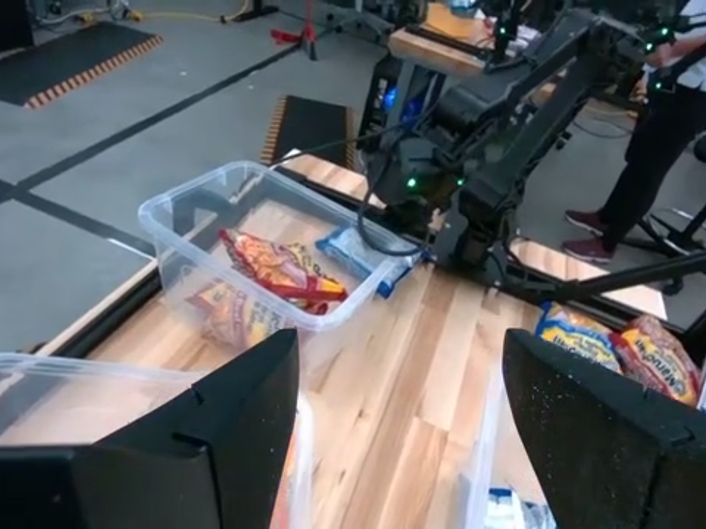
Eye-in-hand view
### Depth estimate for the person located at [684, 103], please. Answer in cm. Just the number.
205.2

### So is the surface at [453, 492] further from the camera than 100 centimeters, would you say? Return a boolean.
false

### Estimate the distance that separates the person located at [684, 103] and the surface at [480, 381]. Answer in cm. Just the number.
209.5

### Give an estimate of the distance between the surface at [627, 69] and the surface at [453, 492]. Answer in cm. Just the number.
56.8

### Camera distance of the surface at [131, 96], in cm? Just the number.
271.0

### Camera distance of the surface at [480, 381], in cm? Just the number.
63.2

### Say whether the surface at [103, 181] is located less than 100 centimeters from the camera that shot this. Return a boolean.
false

